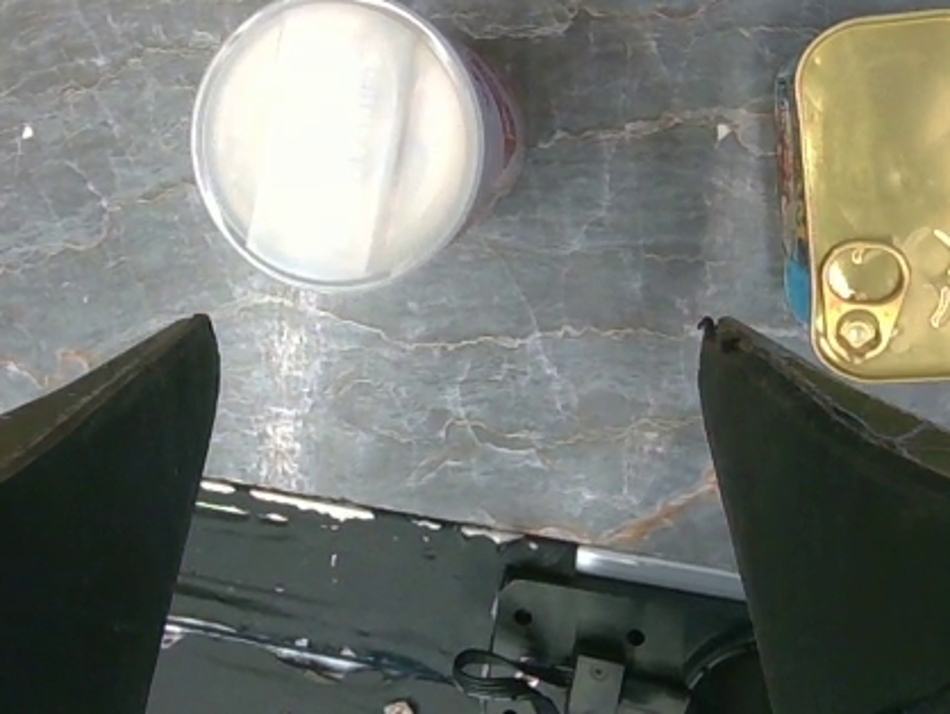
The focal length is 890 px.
[request] Depth estimate for the white-lidded can at (357, 135), please.
[reply] Approx. 189 millimetres
[request] right of the claw: the white-lidded can at (357, 135)?
[reply] No
[request] Distance, please: fingertips to the oval gold can at (898, 94).
[reply] Approx. 159 millimetres
